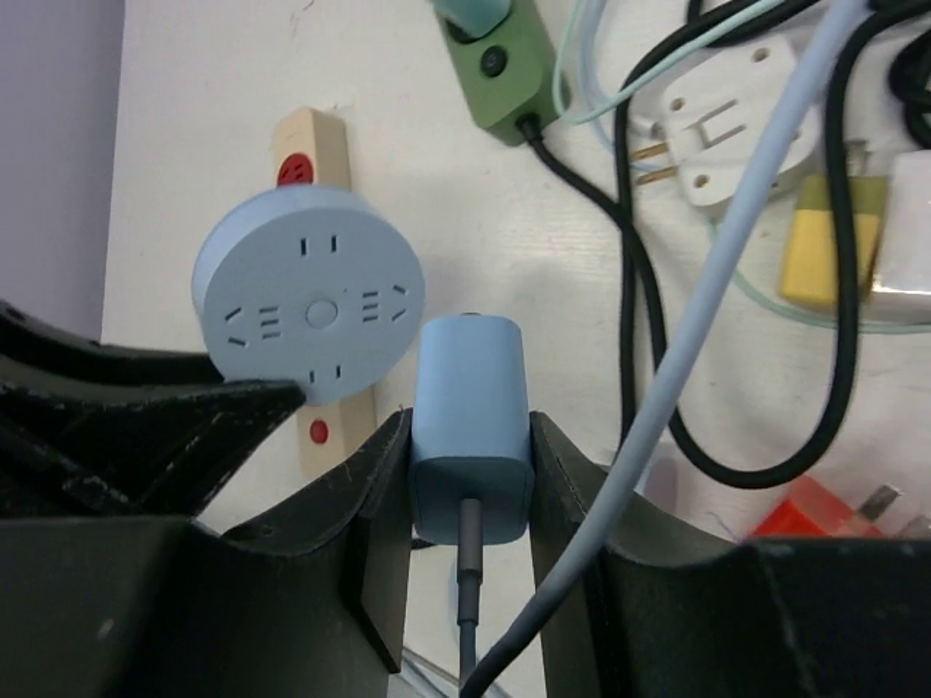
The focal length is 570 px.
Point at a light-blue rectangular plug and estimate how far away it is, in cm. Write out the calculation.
Position in the image: (470, 415)
Edge pixels: (472, 314), (472, 498)
Apparent size = 498 - 314 = 184 px
Real size ≈ 4.4 cm
Distance from the camera = focal length · real size / apparent size = 570 · 4.4 / 184 = 13.6 cm
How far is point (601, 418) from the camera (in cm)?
28.8
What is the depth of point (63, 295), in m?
0.622
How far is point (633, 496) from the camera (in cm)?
9.1
